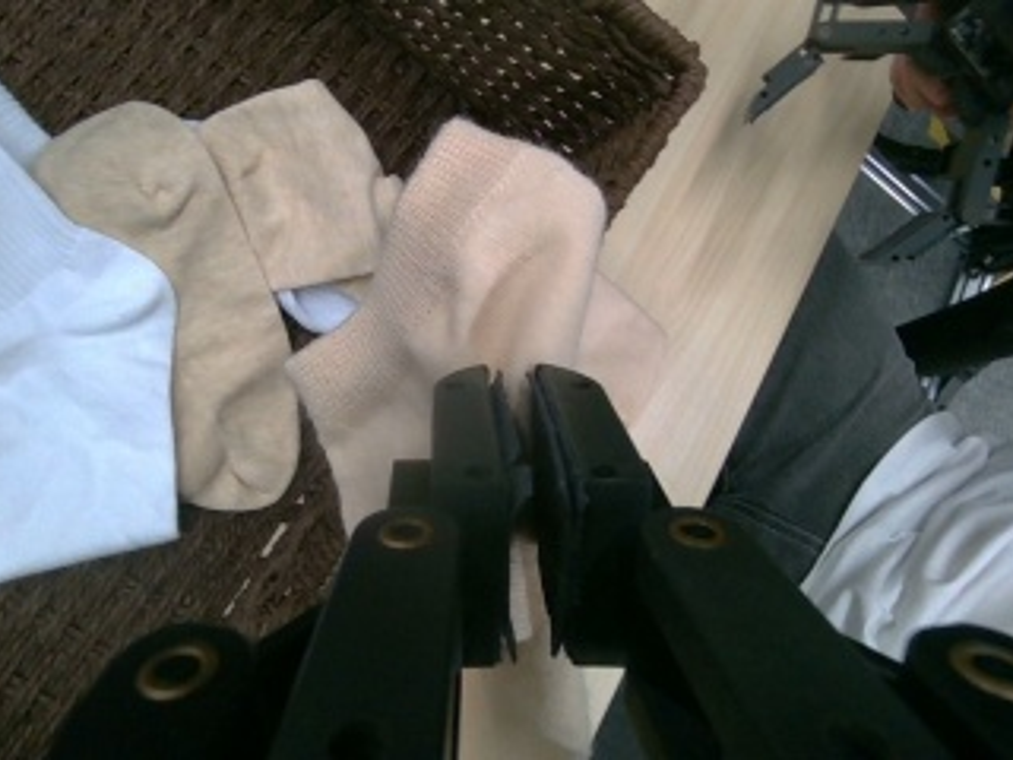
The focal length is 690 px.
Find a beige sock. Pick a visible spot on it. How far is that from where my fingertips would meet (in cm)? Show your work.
Where the fingertips would meet: at (505, 426), depth ≈ 11.4 cm
Beige sock: at (128, 172), depth ≈ 25.9 cm
Ahead = object depth − fingertip depth = 25.9 − 11.4 = 14.5 cm
Right of the fingertips ≈ -13.0 cm
Down from the fingertips ≈ -8.6 cm
Straight-line distance = √(ahead² + right² + down²) = √(14.5² + (-13.0)² + (-8.6)²) = 21.3 cm
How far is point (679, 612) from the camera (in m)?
0.062
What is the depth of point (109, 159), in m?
0.257
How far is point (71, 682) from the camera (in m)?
0.265
